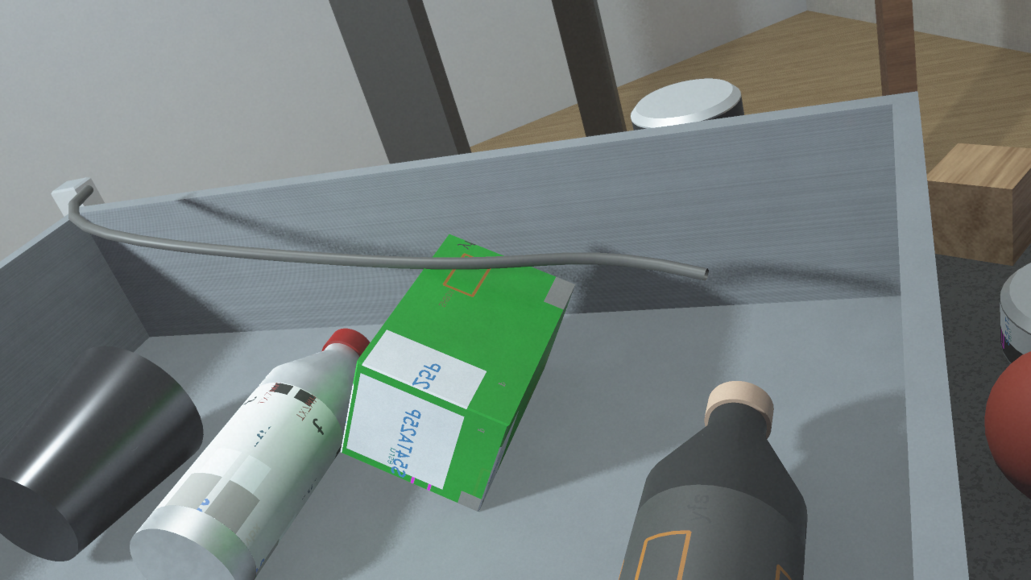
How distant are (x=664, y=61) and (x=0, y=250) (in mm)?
2695

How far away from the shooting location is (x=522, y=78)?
3669mm

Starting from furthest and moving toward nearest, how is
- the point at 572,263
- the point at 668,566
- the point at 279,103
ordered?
1. the point at 279,103
2. the point at 572,263
3. the point at 668,566

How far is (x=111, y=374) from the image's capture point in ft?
1.694

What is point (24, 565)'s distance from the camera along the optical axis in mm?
528

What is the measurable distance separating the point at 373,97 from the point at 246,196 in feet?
4.673

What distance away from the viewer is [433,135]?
2017 millimetres

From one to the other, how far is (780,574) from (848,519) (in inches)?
3.58

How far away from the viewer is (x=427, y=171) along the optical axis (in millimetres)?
569

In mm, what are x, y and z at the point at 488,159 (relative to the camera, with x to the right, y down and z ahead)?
(-16, -79, 551)

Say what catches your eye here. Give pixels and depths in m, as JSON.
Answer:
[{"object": "box", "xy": [454, 374], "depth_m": 0.434}]

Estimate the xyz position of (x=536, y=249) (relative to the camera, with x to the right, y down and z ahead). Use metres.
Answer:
(0.013, -0.026, 0.577)

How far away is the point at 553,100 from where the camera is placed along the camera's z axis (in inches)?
147.78

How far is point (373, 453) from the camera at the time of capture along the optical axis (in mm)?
459

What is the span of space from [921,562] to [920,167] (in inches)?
8.74

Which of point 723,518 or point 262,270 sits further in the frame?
point 262,270

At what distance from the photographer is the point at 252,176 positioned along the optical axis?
11.302 feet

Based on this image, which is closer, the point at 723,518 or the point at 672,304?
the point at 723,518
